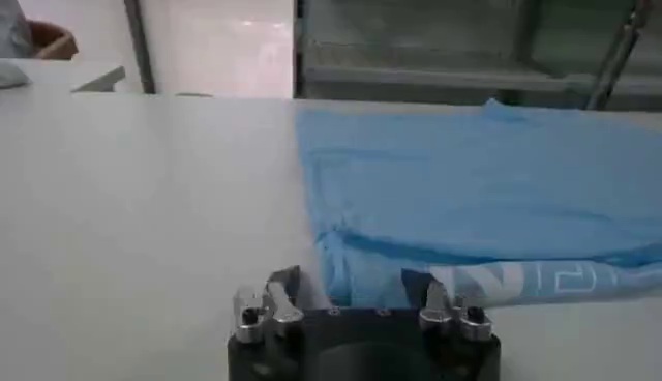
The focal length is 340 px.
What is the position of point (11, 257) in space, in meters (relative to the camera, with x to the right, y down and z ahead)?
(-0.219, 0.043, 0.232)

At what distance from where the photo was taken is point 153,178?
12.96 inches

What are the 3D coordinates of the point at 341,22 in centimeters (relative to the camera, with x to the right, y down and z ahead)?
(3.8, -67.0, 132.1)

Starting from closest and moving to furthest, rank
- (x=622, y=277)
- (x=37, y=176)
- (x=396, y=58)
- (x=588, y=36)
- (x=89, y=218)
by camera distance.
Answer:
(x=622, y=277)
(x=89, y=218)
(x=37, y=176)
(x=396, y=58)
(x=588, y=36)

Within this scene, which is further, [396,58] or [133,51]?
[133,51]

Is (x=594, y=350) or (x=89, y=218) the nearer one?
(x=594, y=350)

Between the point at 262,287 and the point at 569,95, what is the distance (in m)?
1.360

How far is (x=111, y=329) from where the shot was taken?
0.624 feet

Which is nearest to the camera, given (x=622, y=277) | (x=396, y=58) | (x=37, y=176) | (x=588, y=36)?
(x=622, y=277)

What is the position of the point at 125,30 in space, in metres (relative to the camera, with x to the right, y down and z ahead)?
(-0.904, -0.719, 1.482)

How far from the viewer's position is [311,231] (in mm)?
276

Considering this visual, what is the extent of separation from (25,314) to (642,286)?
0.401 metres

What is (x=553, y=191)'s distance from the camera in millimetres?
357

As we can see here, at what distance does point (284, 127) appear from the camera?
1.508 ft

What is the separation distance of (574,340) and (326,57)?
1.127 meters

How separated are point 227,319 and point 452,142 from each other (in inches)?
14.34

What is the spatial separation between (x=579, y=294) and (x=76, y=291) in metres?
0.329

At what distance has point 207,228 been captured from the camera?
271 mm

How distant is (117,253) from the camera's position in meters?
0.241

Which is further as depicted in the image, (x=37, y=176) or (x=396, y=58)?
(x=396, y=58)

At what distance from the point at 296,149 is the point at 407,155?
0.131 meters

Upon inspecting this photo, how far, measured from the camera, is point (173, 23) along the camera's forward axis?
1.471 m

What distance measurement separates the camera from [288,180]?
13.42 inches
